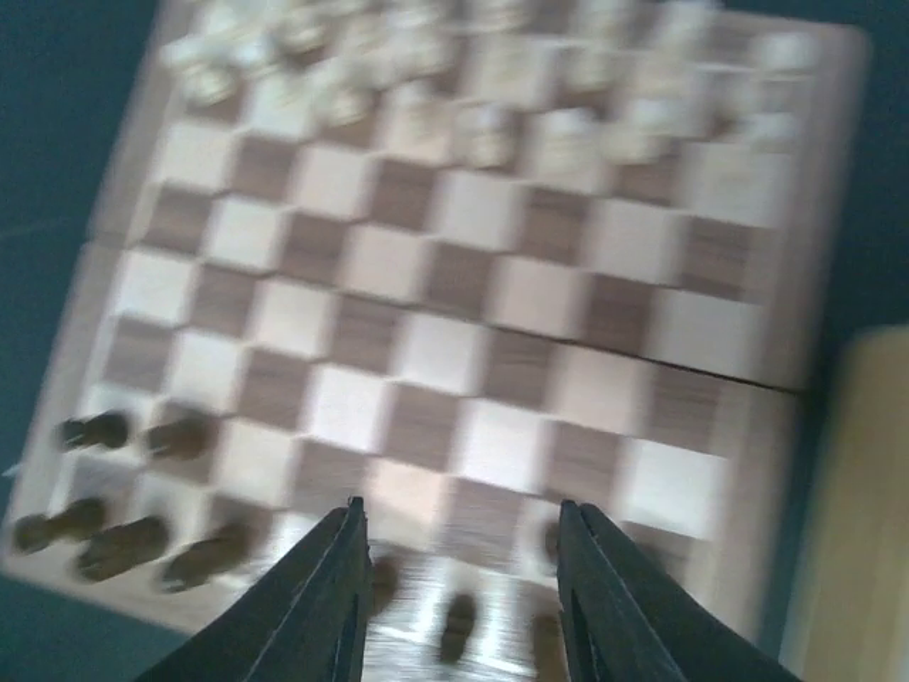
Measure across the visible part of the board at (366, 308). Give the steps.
Actual size: about 29.1 cm
Opposite edges: (82, 268), (802, 370)
Size in the image = sqrt((802 - 82)^2 + (370 - 268)^2) = 727 px
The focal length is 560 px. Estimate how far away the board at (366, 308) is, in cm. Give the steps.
Depth = focal length * actual size / size in the image = 560 * 29.1 / 727 = 22.4 cm
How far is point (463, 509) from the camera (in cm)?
20.7
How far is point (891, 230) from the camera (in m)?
0.22
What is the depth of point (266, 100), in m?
0.24
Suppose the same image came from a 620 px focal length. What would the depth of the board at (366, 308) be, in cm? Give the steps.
Depth = focal length * actual size / size in the image = 620 * 29.1 / 727 = 24.8 cm
